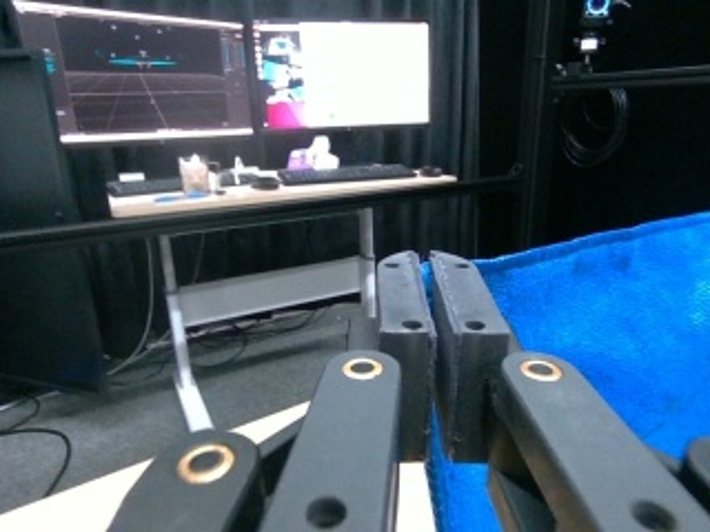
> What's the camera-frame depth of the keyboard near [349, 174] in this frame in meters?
Around 1.53 m.
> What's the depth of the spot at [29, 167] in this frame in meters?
Around 1.36 m.
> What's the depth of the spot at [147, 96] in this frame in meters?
Around 1.46 m.
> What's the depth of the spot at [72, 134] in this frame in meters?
Around 1.37 m.
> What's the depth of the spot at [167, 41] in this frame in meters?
Around 1.46 m.
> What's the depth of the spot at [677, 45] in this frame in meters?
Around 1.19 m.
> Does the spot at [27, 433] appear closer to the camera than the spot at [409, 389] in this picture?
No.
